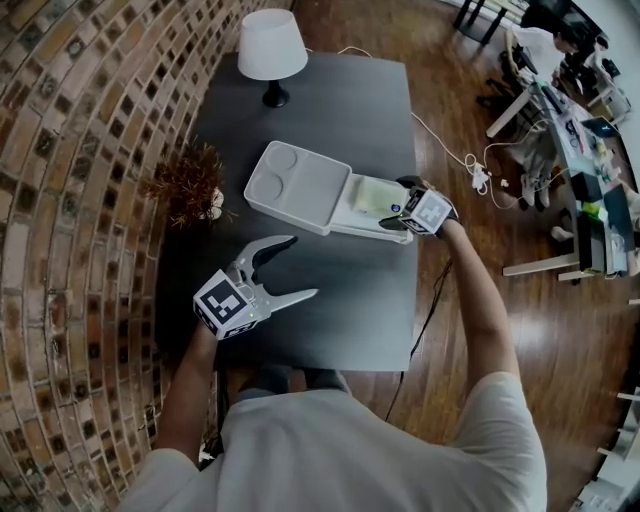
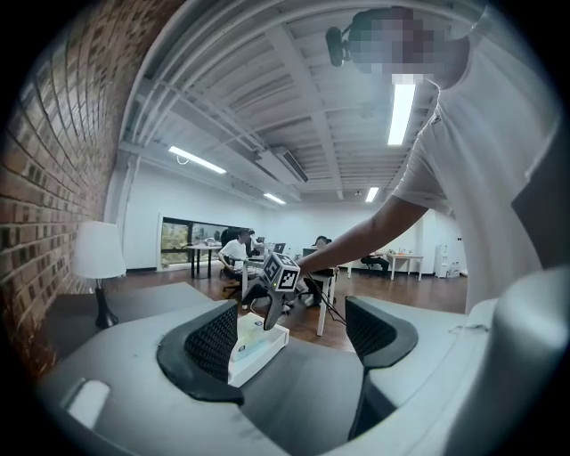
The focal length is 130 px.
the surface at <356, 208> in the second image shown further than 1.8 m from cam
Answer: yep
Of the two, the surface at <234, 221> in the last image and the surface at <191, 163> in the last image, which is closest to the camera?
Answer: Of the surface at <234, 221> in the last image and the surface at <191, 163> in the last image, the lower depth value goes to the surface at <191, 163> in the last image.
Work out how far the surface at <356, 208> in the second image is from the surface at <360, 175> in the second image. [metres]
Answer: The surface at <356, 208> in the second image and the surface at <360, 175> in the second image are 1.33 m apart.
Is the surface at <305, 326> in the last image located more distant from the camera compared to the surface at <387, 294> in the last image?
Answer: nope
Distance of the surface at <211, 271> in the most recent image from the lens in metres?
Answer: The estimated depth of the surface at <211, 271> in the most recent image from the camera is 3.15 m.
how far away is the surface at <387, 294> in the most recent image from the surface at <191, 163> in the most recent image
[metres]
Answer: The real-world distance between the surface at <191, 163> in the most recent image and the surface at <387, 294> in the most recent image is approximately 5.12 m.
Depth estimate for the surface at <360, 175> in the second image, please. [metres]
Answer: The camera's distance to the surface at <360, 175> in the second image comes out to 3.17 m.
